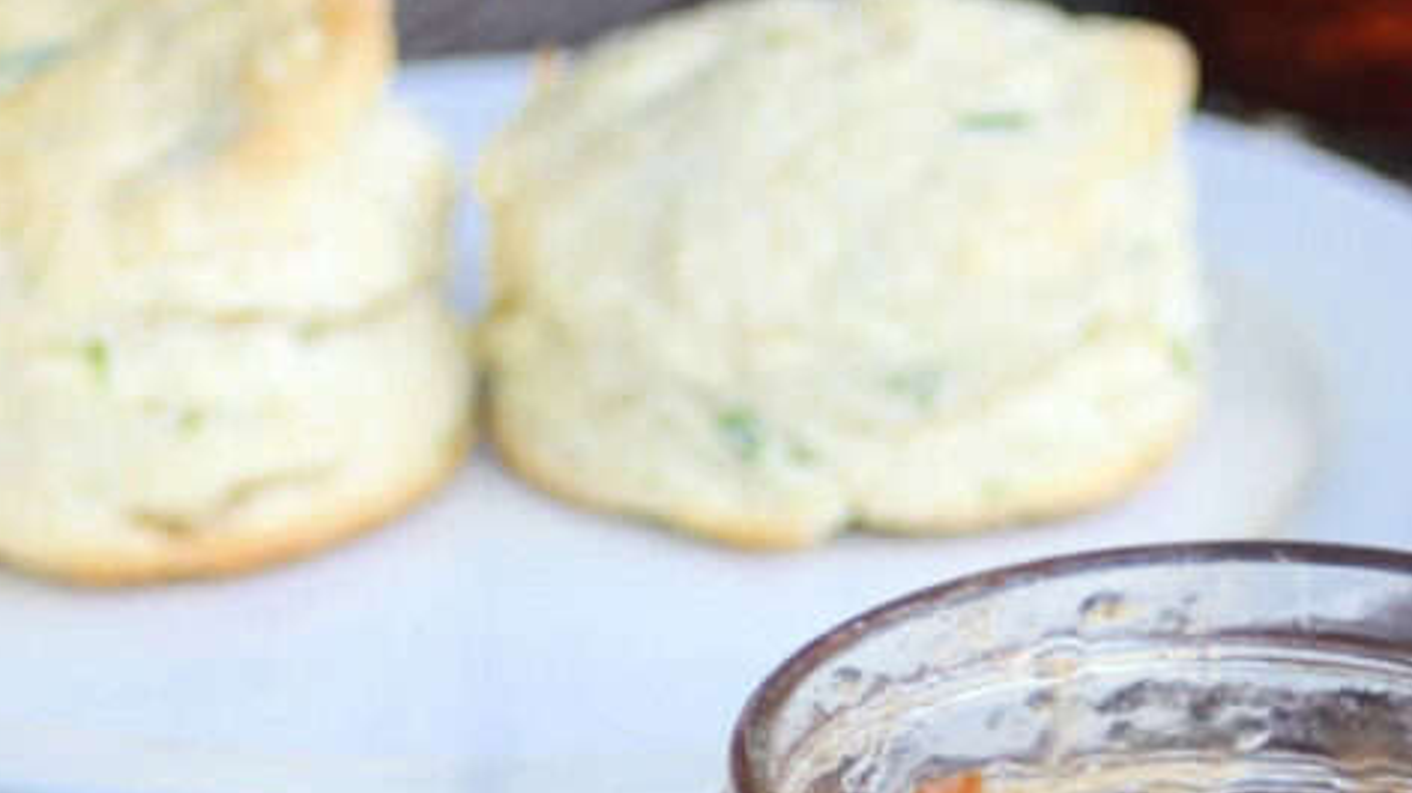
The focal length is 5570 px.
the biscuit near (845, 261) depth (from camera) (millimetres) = 494
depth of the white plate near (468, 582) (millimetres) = 500
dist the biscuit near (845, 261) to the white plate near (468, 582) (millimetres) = 44
